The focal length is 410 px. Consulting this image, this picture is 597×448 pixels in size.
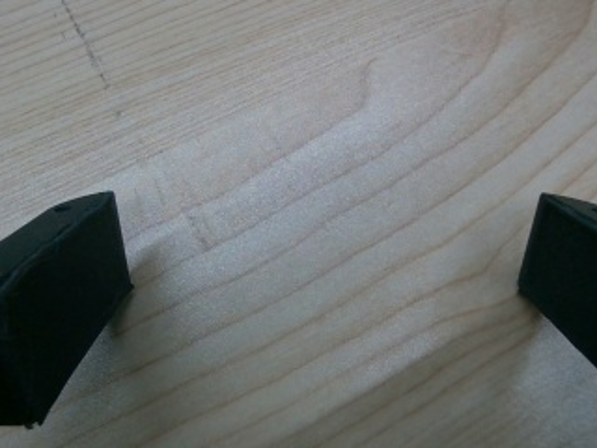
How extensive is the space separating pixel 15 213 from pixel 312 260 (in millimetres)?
78

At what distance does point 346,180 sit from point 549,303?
0.055m

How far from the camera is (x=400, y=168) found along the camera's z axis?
0.369ft

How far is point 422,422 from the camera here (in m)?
0.088

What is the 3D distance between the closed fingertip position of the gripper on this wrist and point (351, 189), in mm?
11

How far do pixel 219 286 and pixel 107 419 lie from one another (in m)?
0.037

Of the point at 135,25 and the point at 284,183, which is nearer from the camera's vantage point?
the point at 284,183

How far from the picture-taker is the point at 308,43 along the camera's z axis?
12.9 centimetres

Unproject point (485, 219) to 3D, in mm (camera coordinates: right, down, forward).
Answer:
(50, -1, 107)

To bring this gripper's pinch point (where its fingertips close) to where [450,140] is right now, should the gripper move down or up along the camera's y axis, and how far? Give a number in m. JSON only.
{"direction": "up", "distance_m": 0.019}

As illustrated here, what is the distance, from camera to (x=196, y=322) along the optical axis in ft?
0.314

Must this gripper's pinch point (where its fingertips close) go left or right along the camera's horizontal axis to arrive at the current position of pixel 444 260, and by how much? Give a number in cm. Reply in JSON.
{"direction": "right", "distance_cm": 3.2}

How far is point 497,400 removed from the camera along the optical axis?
0.090 m

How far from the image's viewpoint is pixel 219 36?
0.129 m

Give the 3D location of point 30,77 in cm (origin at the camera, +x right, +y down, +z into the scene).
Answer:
(-8.1, -4.4, 12.2)

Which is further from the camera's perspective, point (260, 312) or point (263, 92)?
point (263, 92)

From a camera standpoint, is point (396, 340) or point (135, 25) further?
point (135, 25)

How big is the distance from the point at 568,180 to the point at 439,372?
2.60 inches

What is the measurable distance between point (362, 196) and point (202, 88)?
0.058 meters

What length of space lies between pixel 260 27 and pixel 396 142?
59mm

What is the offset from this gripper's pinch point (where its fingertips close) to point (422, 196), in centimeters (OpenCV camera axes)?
(2.9, -0.3, 0.1)

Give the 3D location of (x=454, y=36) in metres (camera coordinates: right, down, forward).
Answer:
(0.051, -0.061, 0.131)

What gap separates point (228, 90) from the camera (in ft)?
0.398

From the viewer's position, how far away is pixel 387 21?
133mm

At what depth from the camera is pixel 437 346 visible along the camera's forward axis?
0.310 ft
